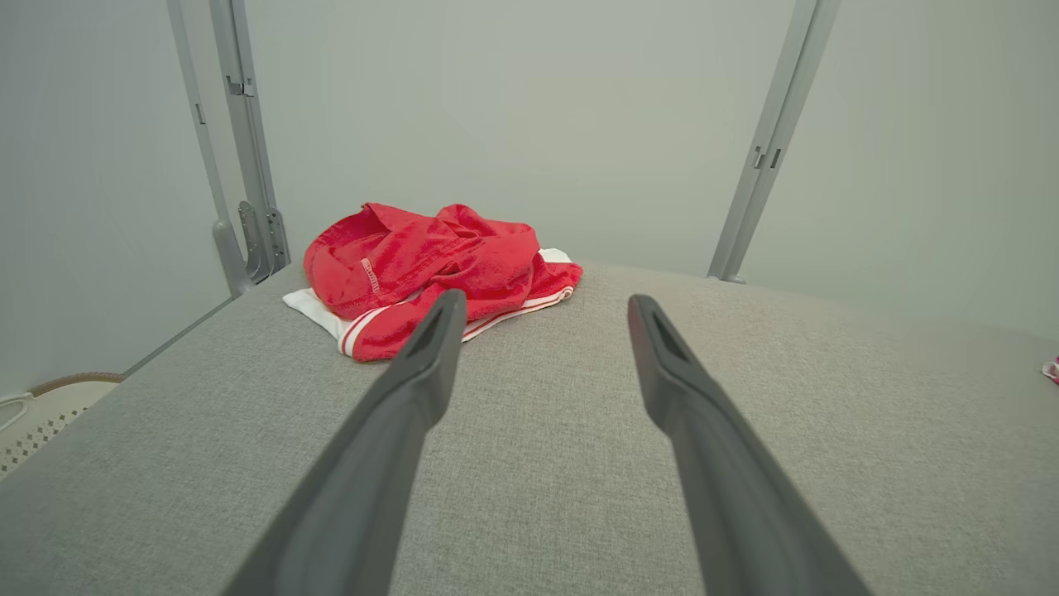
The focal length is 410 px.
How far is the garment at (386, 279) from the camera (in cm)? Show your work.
Actual size ~ 24.1 cm
Endpoints: (284, 302), (538, 245)
Apparent size = sqrt((538 - 284)**2 + (302 - 245)**2) = 260 px
Distance from the camera = focal length * actual size / apparent size = 410 * 24.1 / 260 = 38.0 cm
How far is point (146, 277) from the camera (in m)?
0.63
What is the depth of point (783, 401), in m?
0.30
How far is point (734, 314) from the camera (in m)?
0.42
